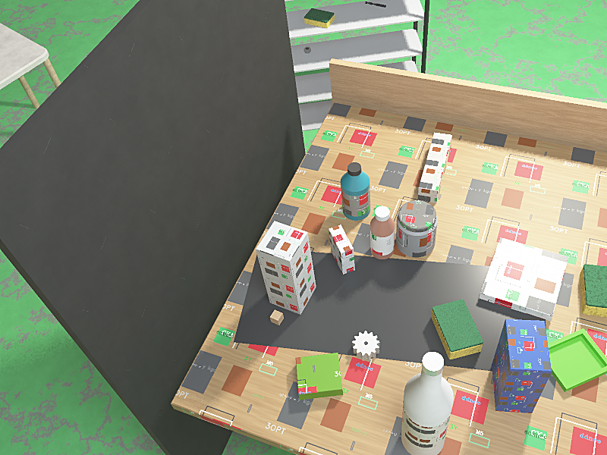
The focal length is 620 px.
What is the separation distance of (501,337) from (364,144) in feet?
2.218

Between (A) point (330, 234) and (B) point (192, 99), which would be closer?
(B) point (192, 99)

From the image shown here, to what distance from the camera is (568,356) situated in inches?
46.54

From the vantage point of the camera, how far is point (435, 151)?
149.5cm

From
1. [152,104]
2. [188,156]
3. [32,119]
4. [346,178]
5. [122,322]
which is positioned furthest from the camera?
[346,178]

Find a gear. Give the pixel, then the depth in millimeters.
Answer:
[366, 346], 1216 millimeters

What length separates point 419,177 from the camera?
1.506 meters

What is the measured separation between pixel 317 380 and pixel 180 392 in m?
0.273

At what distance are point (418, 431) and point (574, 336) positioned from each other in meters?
0.403

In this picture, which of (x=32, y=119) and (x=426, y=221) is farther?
(x=426, y=221)

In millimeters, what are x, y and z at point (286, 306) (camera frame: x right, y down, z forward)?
(-36, 165, 1303)

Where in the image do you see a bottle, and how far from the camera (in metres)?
[382, 233], 1.297 metres

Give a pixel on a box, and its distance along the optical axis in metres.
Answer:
(435, 167), 1.462 metres

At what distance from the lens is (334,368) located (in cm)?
119.0

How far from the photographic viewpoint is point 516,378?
1.023 m

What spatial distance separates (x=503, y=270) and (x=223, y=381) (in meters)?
0.614

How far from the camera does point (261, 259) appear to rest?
3.929 feet

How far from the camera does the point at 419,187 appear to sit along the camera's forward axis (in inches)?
56.24

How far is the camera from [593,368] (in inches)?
45.81

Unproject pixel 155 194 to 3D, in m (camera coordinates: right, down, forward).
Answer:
(-0.282, -0.063, 1.193)
